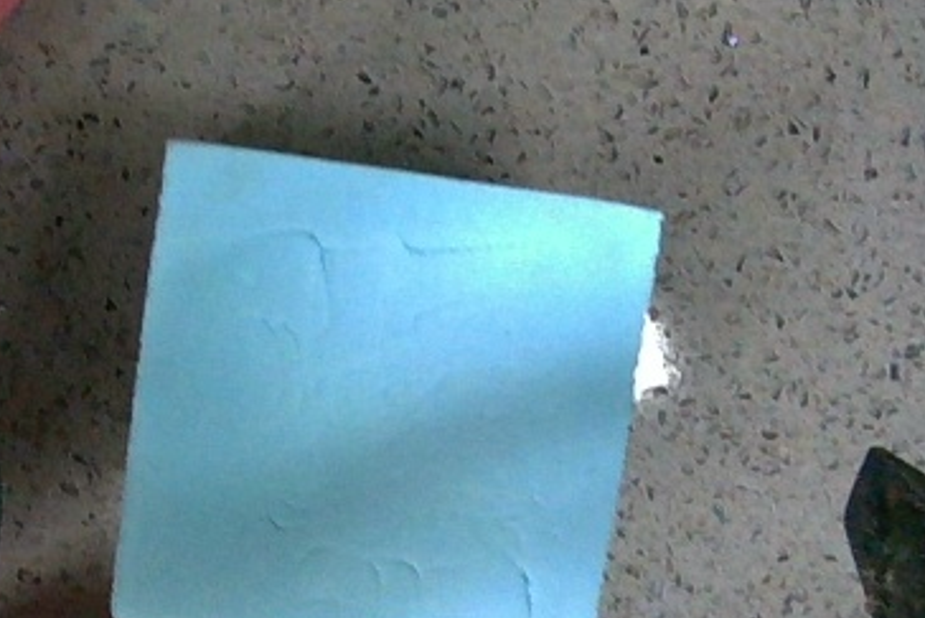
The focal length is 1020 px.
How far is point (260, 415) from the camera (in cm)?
11.9
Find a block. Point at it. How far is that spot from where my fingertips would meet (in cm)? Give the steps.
Where the fingertips would meet: pixel (426, 476), depth ≈ 10.2 cm
Block: pixel (384, 405), depth ≈ 12.1 cm
Ahead = object depth − fingertip depth = 12.1 − 10.2 = 1.9 cm
Right of the fingertips ≈ -0.3 cm
Down from the fingertips ≈ -0.5 cm
Distance = √(ahead² + right² + down²) = √(1.9² + (-0.3)² + (-0.5)²) = 2.0 cm
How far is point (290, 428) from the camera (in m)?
0.12
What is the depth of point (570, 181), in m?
0.18
